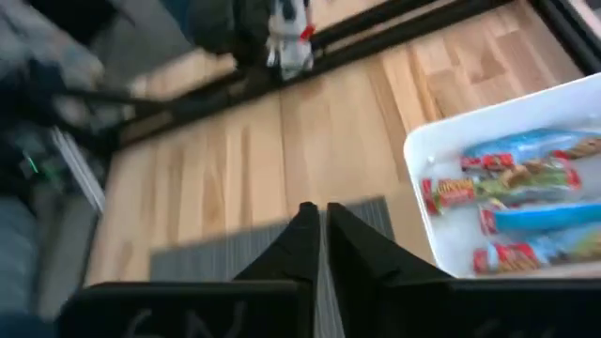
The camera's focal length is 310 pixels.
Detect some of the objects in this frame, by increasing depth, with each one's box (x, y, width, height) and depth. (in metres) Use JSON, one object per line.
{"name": "white plastic bin", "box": [404, 74, 197, 203], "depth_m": 0.285}
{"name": "gray mat", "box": [150, 198, 243, 140], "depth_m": 0.408}

